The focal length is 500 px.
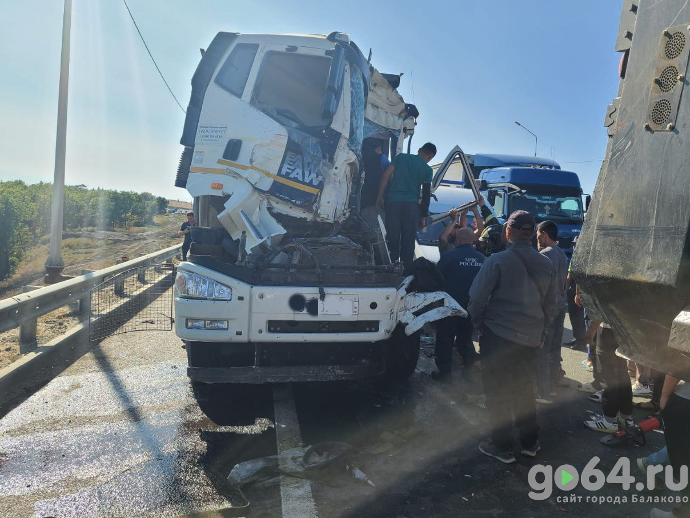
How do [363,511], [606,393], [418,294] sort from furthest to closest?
[418,294] > [606,393] > [363,511]

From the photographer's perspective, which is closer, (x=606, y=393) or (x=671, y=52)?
(x=671, y=52)

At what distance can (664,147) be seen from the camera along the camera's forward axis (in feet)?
6.44

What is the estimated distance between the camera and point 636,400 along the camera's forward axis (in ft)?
16.1

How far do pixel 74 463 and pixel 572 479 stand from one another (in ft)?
11.0

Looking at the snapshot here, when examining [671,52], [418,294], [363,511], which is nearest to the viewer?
[671,52]

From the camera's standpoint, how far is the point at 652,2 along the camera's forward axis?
2115 mm

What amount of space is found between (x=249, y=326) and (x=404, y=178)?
290cm

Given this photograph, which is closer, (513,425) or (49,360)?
(513,425)

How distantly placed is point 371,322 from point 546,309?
140cm

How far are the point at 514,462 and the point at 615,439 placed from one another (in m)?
0.94

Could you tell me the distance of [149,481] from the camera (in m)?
3.18

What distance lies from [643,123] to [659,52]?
285 mm

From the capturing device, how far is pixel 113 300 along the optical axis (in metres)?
8.33

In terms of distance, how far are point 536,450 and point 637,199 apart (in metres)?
2.28

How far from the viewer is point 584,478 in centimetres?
339

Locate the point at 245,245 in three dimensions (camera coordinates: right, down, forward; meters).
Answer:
(-0.93, -0.13, 4.69)

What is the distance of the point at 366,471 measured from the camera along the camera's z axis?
3.36m

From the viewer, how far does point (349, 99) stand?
547cm

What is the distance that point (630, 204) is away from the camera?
2.07 m

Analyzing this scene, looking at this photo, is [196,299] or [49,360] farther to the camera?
[49,360]

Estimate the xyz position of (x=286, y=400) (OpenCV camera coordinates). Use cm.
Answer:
(-54, 130, 466)

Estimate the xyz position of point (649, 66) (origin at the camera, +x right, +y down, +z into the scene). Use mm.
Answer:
(1261, -798, 2085)
